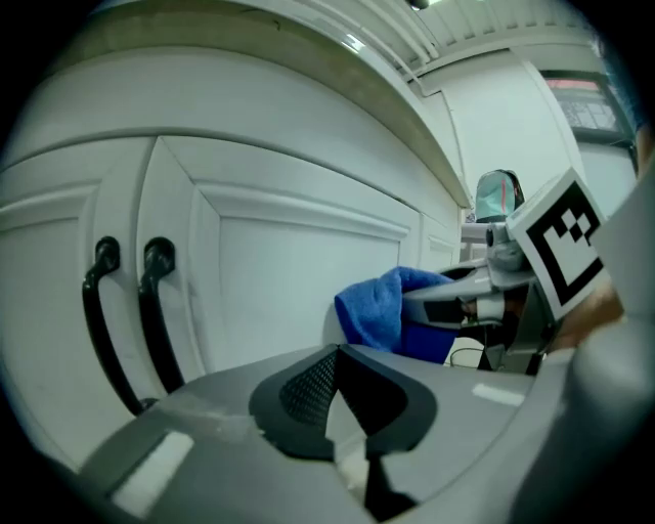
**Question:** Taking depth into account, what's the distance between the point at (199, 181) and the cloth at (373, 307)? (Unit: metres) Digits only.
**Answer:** 0.148

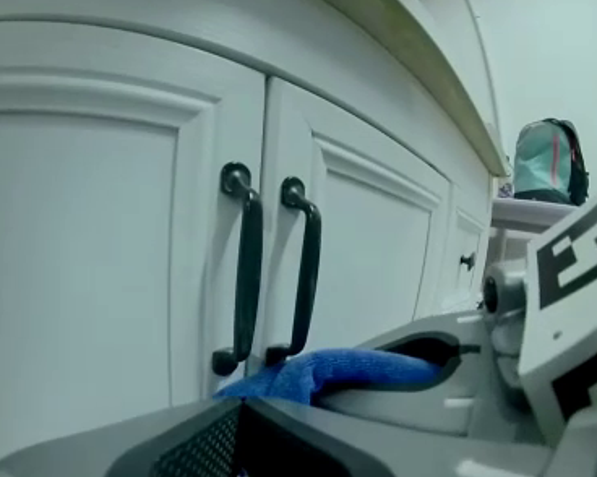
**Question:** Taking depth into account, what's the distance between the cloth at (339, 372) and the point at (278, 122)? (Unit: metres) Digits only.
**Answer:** 0.147

